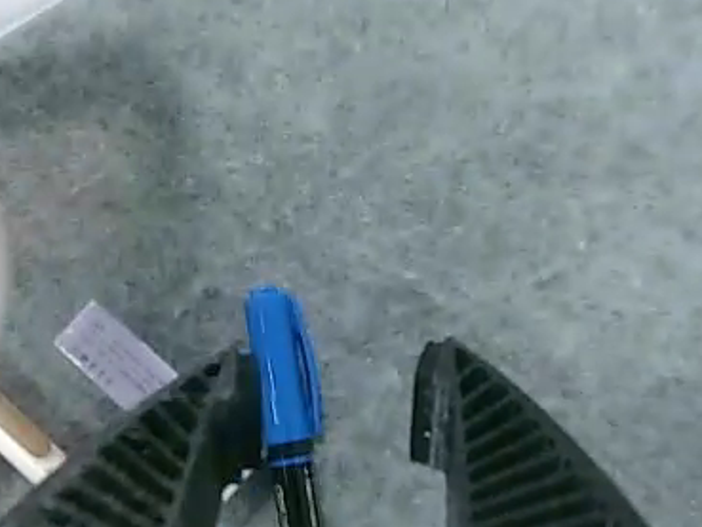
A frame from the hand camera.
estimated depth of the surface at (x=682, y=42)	25 centimeters.
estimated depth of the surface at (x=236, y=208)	24 centimeters.
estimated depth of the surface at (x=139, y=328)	23 centimeters.
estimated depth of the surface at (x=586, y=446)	23 centimeters.
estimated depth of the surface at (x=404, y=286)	24 centimeters.
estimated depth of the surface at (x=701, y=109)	25 centimeters.
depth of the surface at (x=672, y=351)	23 centimeters.
